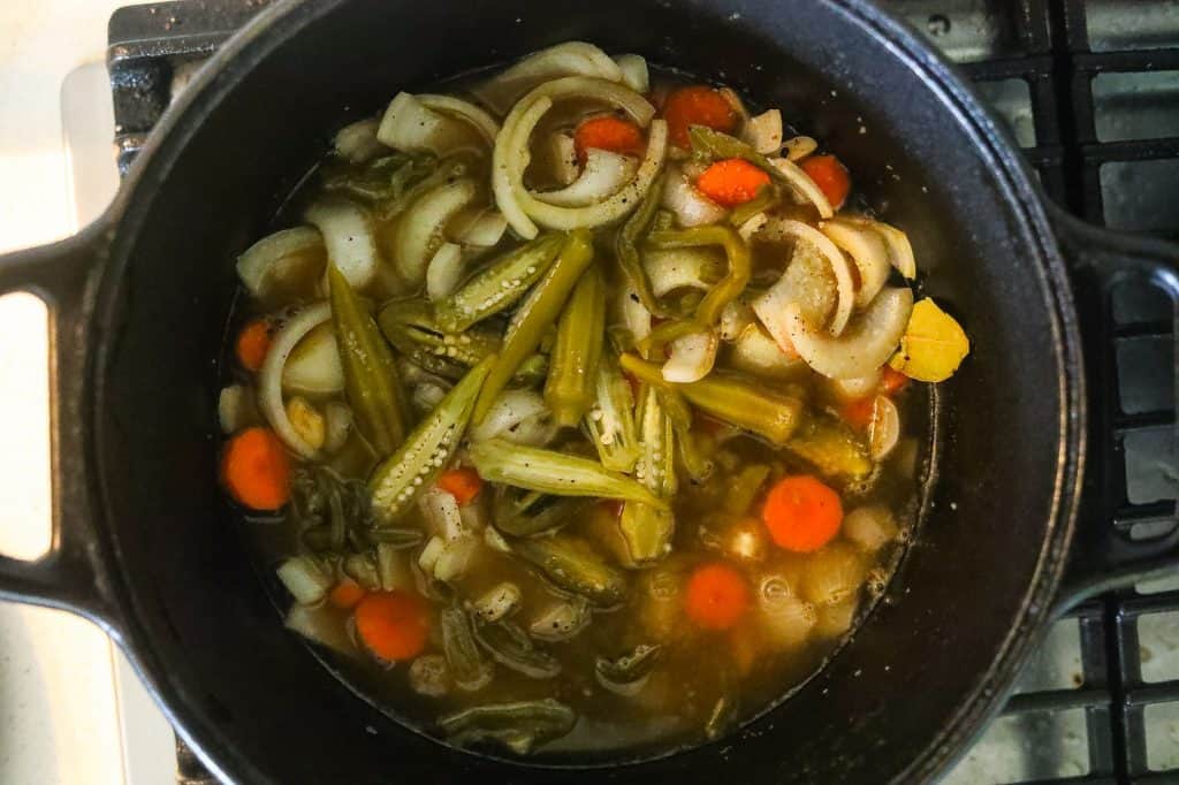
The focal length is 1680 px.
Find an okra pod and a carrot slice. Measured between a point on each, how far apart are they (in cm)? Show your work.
Okra pod: pixel (553, 472), depth ≈ 53.8 cm
Carrot slice: pixel (257, 470), depth ≈ 54.0 cm
Offset in the image plane ≈ 9.5 cm
Depth offset = 54.0 - 53.8 = 0.2 cm
Straight-line distance = √(offset in the image plane² + depth offset²) = √(9.5² + 0.2²) = 9.5 cm
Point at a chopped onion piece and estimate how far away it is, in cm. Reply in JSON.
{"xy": [276, 375], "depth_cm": 54.0}
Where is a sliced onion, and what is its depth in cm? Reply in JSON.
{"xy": [546, 71], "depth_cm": 55.1}
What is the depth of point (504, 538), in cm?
54.7
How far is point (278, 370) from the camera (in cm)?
54.1
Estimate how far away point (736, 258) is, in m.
0.532
